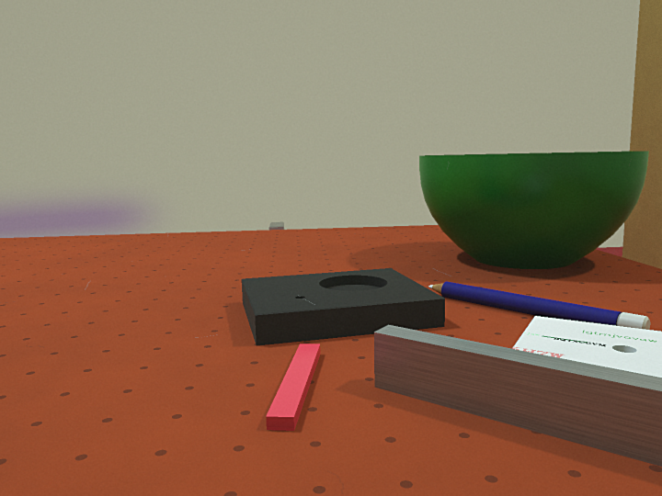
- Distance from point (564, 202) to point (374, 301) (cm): 14.8
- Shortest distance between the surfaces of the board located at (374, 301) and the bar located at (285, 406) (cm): 1.4
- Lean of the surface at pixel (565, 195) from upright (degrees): 14
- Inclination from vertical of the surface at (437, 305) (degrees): 0
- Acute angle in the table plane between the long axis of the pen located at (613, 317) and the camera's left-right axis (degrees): 46
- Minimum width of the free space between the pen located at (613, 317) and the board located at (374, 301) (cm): 1.7
